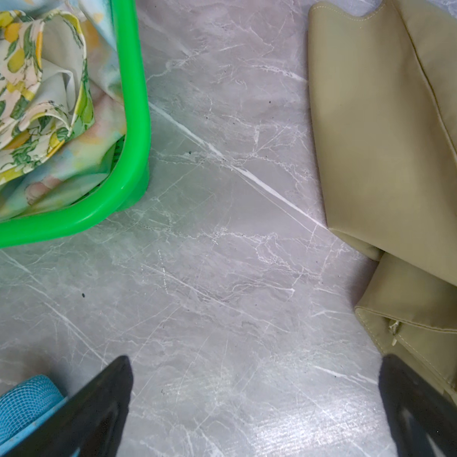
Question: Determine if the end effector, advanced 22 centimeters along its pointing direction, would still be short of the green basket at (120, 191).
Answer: No.

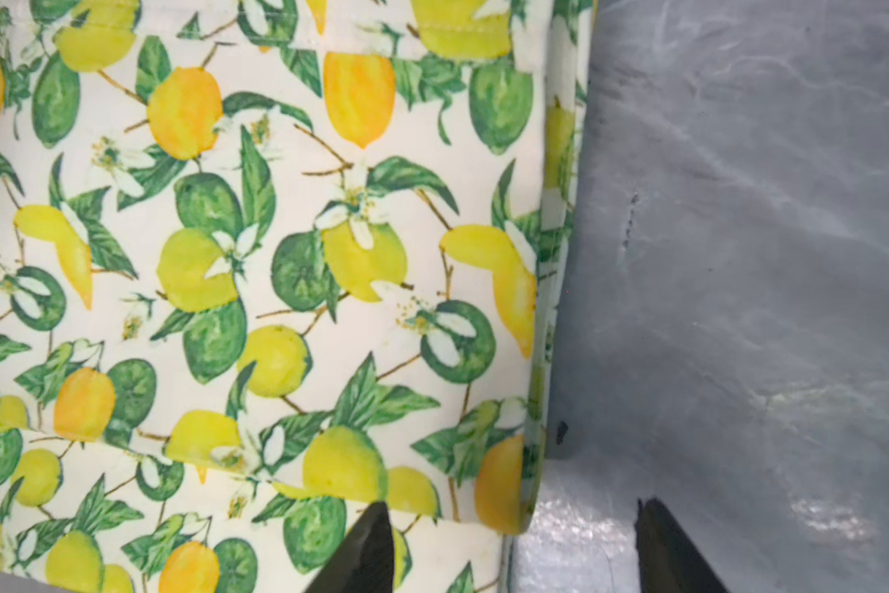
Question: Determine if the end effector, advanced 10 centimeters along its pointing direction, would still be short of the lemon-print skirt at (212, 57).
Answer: No.

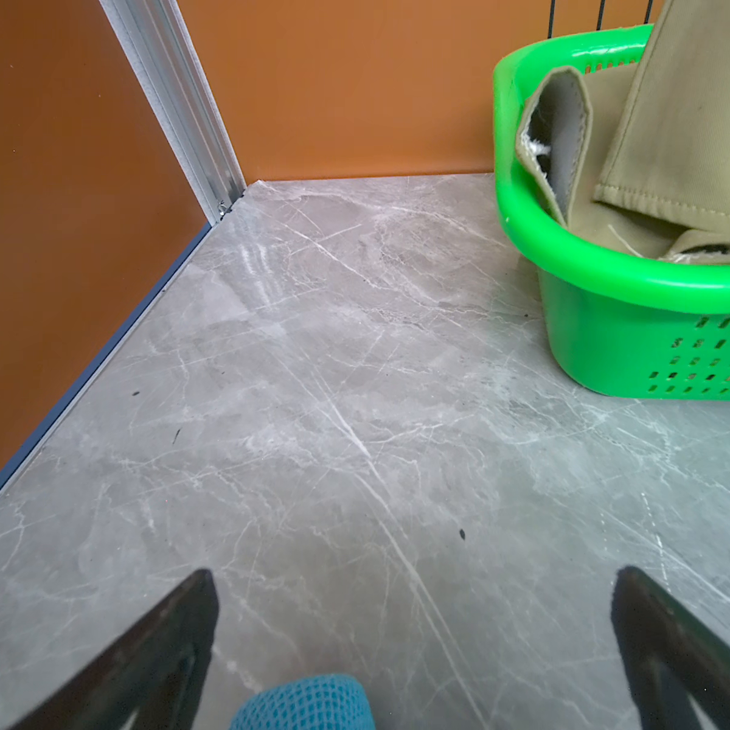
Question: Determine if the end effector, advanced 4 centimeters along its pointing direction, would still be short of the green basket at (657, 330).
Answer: Yes.

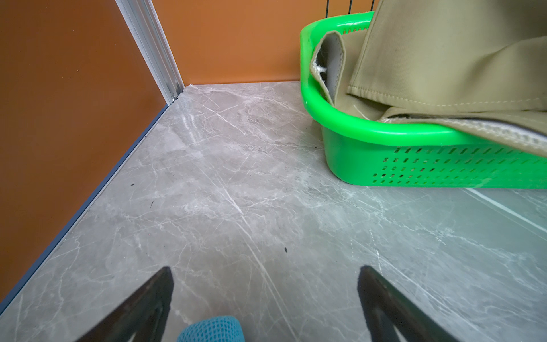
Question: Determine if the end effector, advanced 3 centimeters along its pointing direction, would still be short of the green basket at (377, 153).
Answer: Yes.

